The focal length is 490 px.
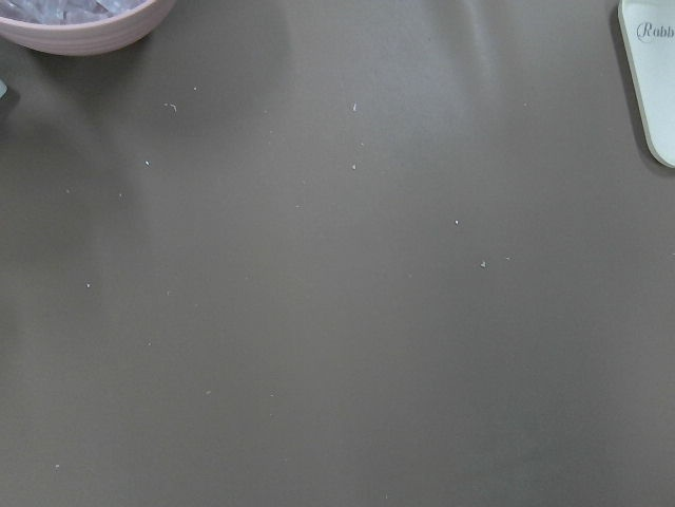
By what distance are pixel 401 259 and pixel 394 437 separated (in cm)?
15.8

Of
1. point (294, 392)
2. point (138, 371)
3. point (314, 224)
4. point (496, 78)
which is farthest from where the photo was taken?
point (496, 78)

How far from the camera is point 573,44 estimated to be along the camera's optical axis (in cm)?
55.4

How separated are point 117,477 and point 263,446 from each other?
110mm

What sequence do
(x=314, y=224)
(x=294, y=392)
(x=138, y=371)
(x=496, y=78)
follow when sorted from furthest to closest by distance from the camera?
(x=496, y=78), (x=314, y=224), (x=294, y=392), (x=138, y=371)

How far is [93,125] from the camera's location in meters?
0.405

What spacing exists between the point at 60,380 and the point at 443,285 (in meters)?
0.329

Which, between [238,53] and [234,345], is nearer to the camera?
[234,345]

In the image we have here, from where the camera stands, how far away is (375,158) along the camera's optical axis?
46.7cm

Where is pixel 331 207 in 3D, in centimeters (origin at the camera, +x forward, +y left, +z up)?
(44.7, 0.6, 4.4)

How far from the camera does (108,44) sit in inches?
14.69

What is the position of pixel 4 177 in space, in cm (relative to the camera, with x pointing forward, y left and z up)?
(38.1, 26.0, 6.1)

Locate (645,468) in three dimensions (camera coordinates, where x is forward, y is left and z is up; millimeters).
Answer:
(488, -308, -212)

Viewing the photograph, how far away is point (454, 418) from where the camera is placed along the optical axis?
17.49 inches

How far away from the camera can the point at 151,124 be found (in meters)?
0.417

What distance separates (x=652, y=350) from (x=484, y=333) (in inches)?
7.80

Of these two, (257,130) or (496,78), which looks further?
(496,78)

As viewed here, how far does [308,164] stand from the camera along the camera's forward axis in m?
0.448

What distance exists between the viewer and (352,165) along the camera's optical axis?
46.0cm

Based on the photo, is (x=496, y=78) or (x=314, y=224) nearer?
(x=314, y=224)

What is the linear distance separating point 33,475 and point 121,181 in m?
0.231

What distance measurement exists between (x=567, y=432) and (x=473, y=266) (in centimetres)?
18.4

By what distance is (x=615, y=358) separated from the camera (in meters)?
0.500
